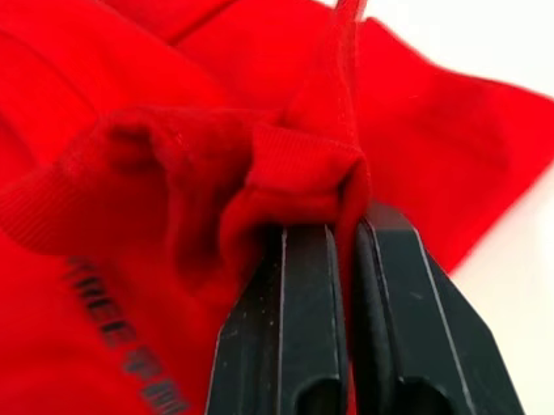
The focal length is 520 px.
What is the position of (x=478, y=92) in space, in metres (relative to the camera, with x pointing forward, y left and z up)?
(0.156, -0.063, 0.036)

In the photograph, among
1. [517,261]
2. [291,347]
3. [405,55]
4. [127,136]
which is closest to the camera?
[291,347]

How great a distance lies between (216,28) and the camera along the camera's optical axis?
215 mm

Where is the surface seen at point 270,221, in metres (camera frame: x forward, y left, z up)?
(0.074, 0.001, -0.002)

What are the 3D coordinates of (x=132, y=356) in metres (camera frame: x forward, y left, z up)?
(0.129, 0.035, -0.037)

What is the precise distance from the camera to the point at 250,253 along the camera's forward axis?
3.06 inches

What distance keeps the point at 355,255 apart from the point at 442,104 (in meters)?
0.103

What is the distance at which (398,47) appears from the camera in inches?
7.15

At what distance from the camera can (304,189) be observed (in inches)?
2.87

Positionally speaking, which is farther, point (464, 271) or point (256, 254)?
point (464, 271)

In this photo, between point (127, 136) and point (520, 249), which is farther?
point (520, 249)

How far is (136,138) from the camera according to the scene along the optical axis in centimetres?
8.2

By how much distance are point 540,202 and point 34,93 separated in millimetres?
151

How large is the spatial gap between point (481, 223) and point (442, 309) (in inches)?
3.12

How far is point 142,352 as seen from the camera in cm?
12.9

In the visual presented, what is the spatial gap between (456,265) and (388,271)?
0.072m

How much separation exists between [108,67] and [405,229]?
12.4 cm

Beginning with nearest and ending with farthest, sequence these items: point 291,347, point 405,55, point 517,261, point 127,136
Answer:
point 291,347 < point 127,136 < point 517,261 < point 405,55

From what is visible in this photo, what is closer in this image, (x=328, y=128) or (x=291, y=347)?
(x=291, y=347)

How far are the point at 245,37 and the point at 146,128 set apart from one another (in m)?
0.140

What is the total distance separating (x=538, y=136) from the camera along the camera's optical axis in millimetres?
141

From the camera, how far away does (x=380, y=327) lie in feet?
0.201

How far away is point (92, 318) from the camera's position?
0.136m
